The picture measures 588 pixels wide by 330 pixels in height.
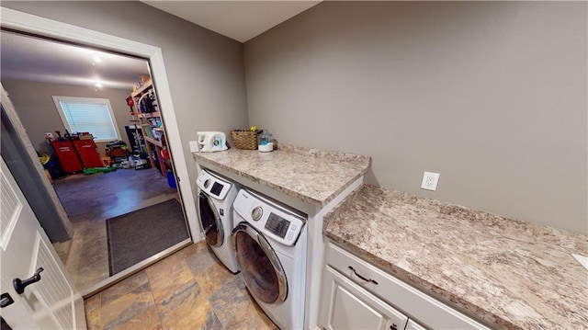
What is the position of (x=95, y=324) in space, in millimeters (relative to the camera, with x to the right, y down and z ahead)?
(-1352, 1087, 1157)

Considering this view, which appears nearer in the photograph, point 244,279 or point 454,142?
point 454,142

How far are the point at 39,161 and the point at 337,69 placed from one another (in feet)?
10.1

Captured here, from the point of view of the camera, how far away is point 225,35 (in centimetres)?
170

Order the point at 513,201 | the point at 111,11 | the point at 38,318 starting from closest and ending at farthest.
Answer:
1. the point at 38,318
2. the point at 513,201
3. the point at 111,11

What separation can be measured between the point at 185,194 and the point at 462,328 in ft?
6.64

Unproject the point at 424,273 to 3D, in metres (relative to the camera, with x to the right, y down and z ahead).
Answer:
(0.48, 0.39, 0.62)

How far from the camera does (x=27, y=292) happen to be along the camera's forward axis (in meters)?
0.63

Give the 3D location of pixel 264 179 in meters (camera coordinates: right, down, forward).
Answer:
(-0.18, 0.09, 1.02)

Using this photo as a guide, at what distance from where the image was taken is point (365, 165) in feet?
4.17

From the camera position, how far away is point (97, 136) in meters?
4.92

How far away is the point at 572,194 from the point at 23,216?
2.48 metres

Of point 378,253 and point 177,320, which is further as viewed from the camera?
point 177,320

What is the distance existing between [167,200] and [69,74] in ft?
11.0

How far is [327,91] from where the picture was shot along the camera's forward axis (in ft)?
4.47

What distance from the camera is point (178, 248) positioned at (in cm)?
177

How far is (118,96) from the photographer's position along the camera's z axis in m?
5.02

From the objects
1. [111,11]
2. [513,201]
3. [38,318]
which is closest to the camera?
[38,318]

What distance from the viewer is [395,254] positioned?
705mm

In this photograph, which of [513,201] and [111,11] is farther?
[111,11]

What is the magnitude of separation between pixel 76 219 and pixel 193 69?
105 inches

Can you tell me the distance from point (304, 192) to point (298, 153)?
33.6 inches

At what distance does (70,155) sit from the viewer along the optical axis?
4207 millimetres
